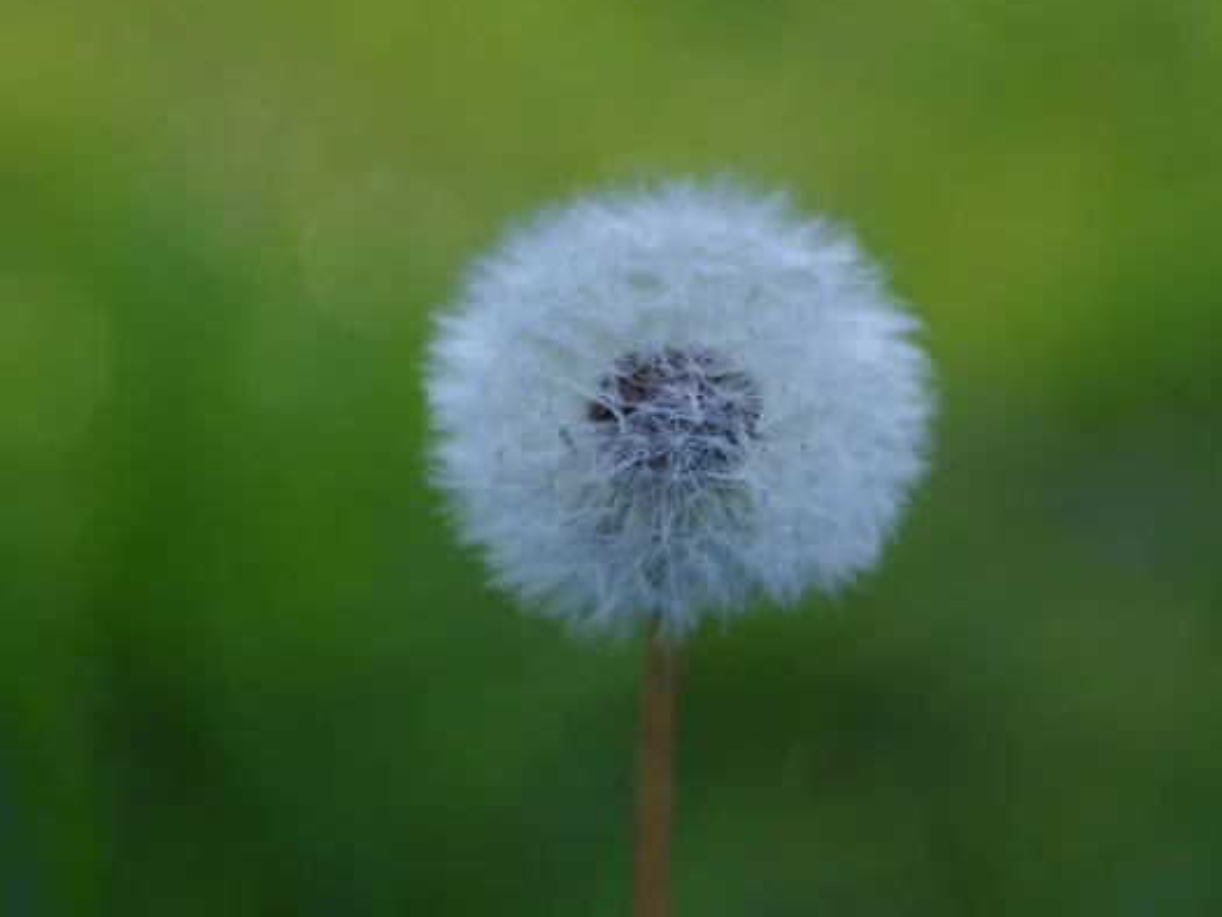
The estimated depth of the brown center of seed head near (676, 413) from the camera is 19 centimeters.
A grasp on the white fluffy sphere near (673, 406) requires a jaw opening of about 4 centimeters.
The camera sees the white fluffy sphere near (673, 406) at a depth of 19 centimeters.
